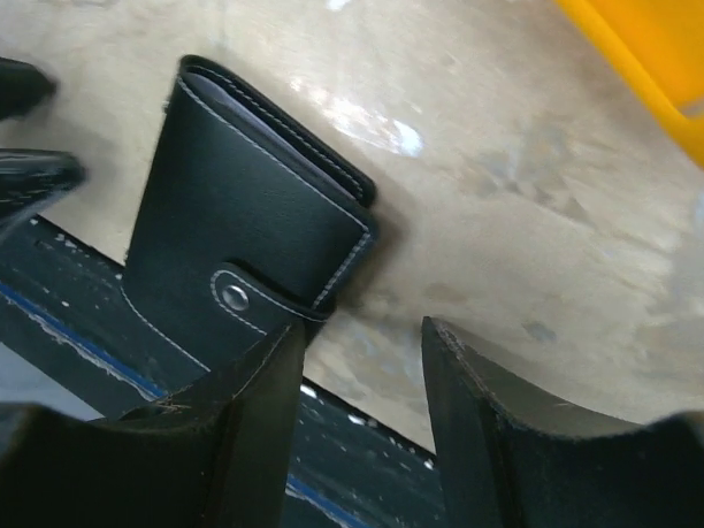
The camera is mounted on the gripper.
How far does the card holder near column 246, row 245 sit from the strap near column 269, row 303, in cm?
2.0cm
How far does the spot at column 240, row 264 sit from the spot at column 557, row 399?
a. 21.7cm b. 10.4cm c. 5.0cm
b. 10.4cm
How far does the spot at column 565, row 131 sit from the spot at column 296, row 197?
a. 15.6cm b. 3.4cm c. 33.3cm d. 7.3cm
d. 7.3cm
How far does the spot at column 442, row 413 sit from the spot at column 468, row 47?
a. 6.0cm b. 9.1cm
b. 9.1cm
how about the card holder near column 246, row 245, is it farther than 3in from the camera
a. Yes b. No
a. Yes
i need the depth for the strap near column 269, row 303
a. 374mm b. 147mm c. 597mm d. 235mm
b. 147mm
